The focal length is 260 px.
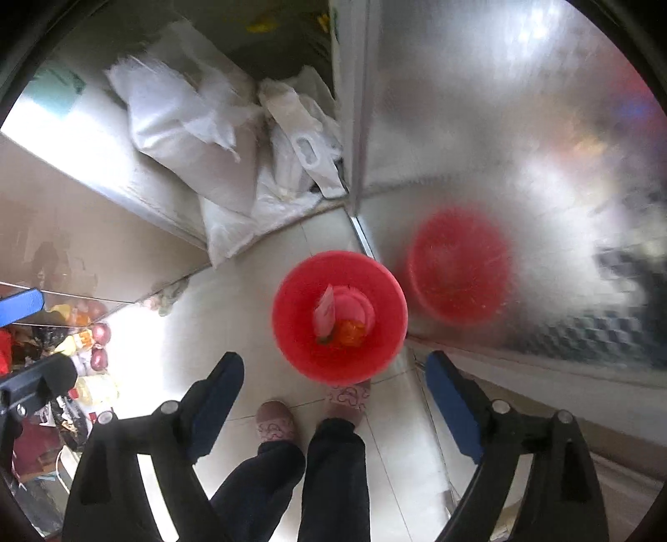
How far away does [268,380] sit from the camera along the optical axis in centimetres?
63.9

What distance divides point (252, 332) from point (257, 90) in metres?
0.572

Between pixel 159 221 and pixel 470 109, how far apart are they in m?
0.460

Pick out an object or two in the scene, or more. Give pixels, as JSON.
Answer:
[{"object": "red bucket", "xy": [377, 355]}]

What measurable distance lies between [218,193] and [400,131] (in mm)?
385

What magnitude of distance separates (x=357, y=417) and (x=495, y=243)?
545 millimetres

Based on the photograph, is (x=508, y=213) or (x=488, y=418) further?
(x=508, y=213)

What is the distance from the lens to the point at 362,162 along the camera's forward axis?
14.20 inches

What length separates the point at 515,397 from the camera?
0.148 meters

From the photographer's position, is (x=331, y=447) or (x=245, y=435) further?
(x=245, y=435)

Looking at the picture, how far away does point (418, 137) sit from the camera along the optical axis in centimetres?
18.1

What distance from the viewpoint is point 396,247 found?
1.266 ft

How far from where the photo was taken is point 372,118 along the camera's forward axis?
0.248 meters

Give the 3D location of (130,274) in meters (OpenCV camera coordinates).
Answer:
(-0.486, -0.024, 0.457)

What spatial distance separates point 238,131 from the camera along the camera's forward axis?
321mm

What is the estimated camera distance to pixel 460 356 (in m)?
0.271

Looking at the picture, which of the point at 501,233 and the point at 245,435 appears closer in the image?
the point at 501,233

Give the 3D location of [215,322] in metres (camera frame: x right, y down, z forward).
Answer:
(-0.345, 0.111, 0.662)
